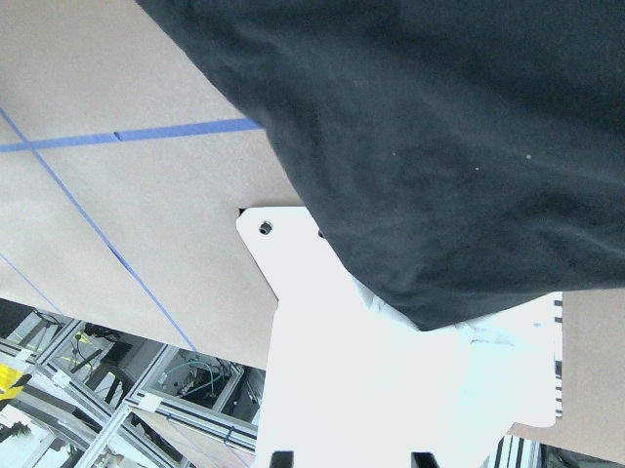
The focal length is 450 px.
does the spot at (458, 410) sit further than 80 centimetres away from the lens No.
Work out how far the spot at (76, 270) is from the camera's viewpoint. 72.3 centimetres.
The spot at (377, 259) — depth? 33.4 centimetres.
